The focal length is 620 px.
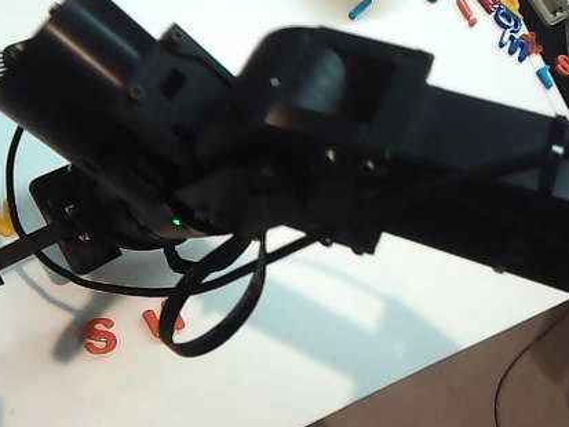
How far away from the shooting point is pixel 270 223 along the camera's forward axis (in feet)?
0.727

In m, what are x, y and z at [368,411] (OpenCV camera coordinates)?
(0.169, 0.398, 1.264)

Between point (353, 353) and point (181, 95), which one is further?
point (353, 353)

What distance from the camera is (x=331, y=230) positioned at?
0.703 ft

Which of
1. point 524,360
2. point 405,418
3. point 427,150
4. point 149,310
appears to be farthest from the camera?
point 524,360

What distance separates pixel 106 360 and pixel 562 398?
1341mm

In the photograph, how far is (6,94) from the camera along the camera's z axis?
0.751 ft

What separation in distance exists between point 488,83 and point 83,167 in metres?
0.495

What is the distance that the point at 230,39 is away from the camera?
1.741ft

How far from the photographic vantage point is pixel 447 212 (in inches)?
7.83

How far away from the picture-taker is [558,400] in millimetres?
1461

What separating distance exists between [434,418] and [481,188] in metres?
1.236

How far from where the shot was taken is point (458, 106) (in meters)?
0.201

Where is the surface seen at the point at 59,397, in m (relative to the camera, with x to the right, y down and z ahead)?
(-0.141, 0.116, 0.396)

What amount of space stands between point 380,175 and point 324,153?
0.062ft

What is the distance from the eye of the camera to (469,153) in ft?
0.632

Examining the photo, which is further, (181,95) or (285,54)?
(181,95)

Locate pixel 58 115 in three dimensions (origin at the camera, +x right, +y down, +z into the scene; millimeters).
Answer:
(-84, -37, 233)

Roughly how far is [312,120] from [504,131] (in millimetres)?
60

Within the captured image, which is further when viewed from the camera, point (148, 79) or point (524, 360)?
point (524, 360)

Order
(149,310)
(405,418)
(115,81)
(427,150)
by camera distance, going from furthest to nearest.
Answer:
(405,418) → (149,310) → (115,81) → (427,150)

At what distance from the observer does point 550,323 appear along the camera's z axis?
152.1 centimetres

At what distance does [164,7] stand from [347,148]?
37.5 cm
